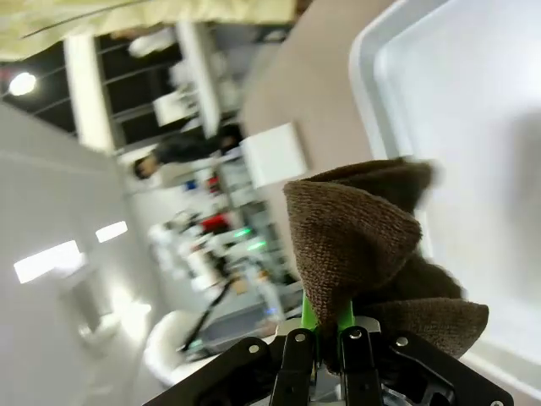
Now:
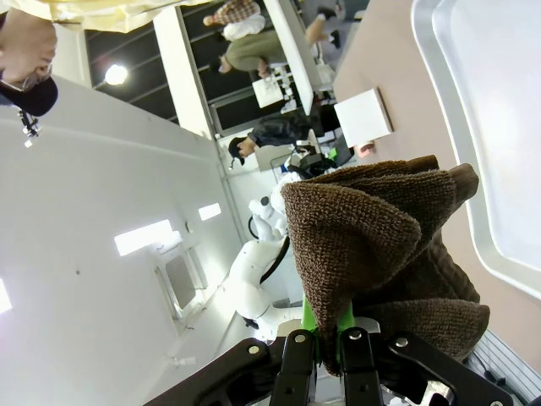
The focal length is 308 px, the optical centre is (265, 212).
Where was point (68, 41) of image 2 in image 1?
out of view
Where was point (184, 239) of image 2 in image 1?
[89, 262]
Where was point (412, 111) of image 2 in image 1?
[335, 152]
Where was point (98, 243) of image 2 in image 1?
[1, 272]
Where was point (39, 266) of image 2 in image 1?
out of view
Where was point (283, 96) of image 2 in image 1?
[187, 114]
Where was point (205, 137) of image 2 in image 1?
[107, 153]
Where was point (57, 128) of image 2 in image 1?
out of view
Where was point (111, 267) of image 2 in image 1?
[15, 298]
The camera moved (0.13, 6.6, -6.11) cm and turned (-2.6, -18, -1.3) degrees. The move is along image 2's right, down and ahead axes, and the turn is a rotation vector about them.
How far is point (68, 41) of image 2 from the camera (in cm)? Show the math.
Match in image 1: out of view, so can't triangulate
Depth: about 417.3 cm
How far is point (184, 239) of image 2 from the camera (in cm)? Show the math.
Match in image 1: (89, 262)
Lens distortion: too large to triangulate
Depth: about 360.8 cm
